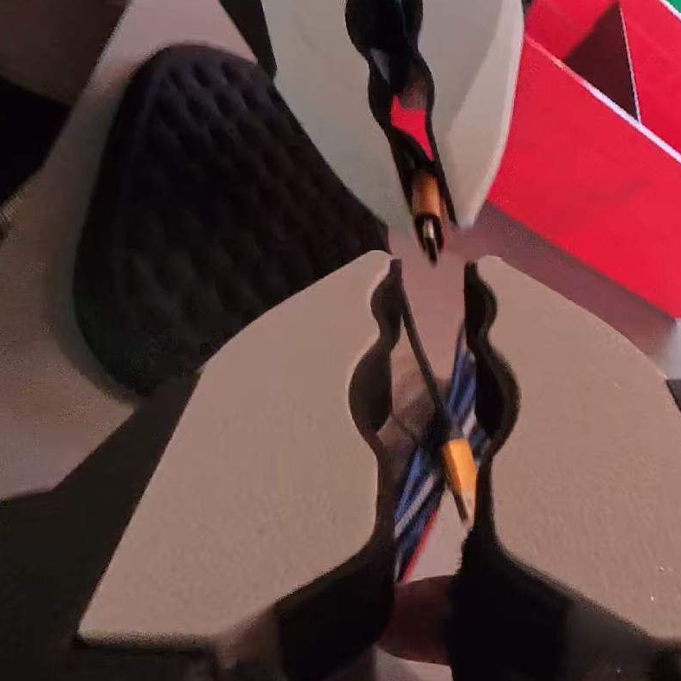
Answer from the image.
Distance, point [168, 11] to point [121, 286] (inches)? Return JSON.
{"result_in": 6.9}
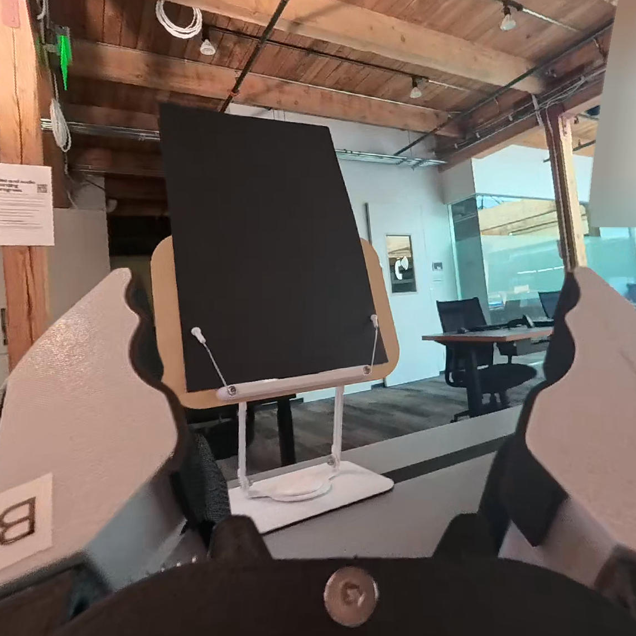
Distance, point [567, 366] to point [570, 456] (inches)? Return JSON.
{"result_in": 0.9}
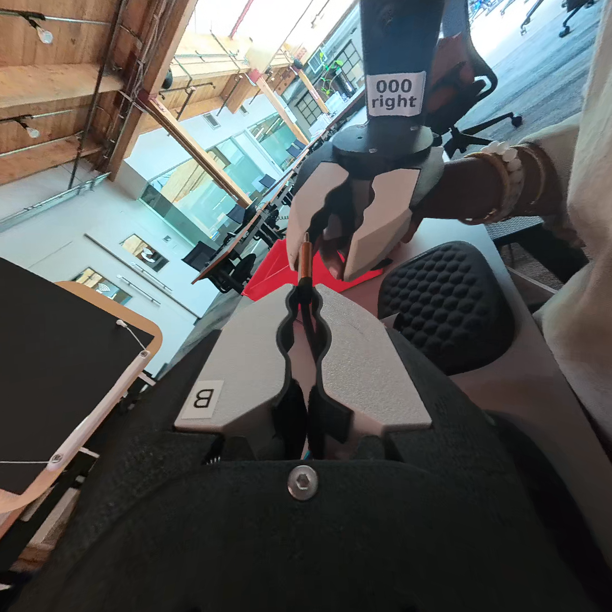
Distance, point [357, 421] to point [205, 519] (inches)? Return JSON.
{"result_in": 1.5}
